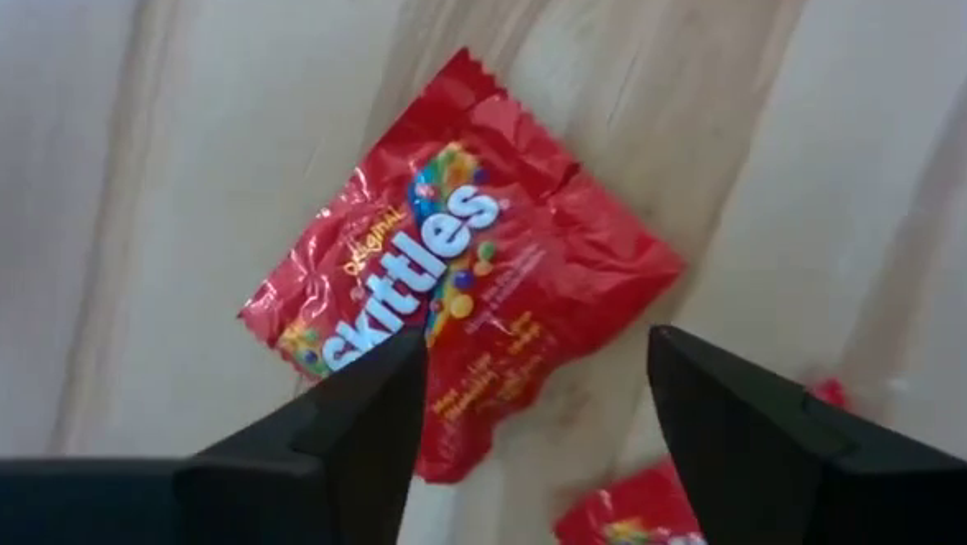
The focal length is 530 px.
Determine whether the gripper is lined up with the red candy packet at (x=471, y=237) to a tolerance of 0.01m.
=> No.
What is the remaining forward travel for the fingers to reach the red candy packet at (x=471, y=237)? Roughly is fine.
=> 0.02m.
